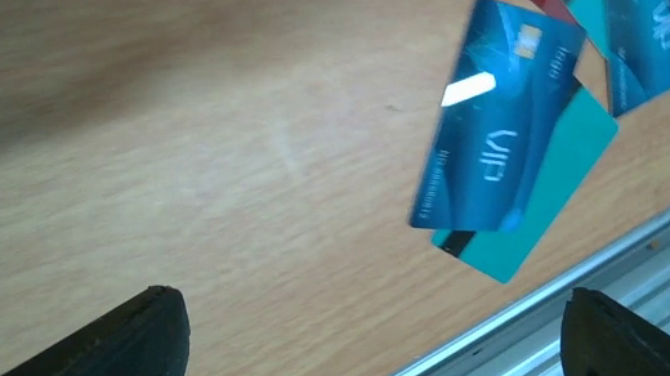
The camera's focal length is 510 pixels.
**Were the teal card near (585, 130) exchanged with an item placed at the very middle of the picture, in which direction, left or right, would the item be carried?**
Right

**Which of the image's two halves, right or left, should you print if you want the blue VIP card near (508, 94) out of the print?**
Left

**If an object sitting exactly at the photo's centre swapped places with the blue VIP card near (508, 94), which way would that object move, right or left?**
Right

